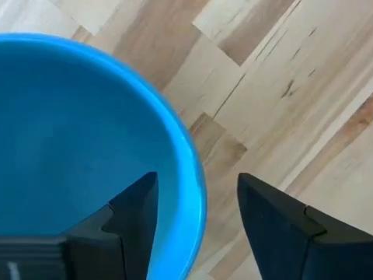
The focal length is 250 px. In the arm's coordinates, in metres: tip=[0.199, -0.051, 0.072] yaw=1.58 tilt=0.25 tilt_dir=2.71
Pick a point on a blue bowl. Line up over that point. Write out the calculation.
Blue bowl: at (46, 133)
Spot straight below the gripper: (202, 186)
Error right in the image ≈ -0.091 m
Error up in the image ≈ 0.018 m
Image right, in the arm's axes = (cos(yaw), sin(yaw)) = (cos(1.58), sin(1.58)) = (-0.009, 1.000)
Image up, in the arm's axes = (-sin(yaw), cos(yaw)) = (-1.000, -0.009)
Move = error right × image right + error up × image up = -0.091 × (-0.009, 1.000) + 0.018 × (-1.000, -0.009) = (-0.017, -0.091) m
New position = tip + move = (0.199, -0.051) + (-0.017, -0.091) = (0.182, -0.142) m
Distance to move = √((-0.017)² + (-0.091)²) = 0.093 m
Lined up to begin with (within 0.02 m)? 0.093 ≥ 0.02, so no
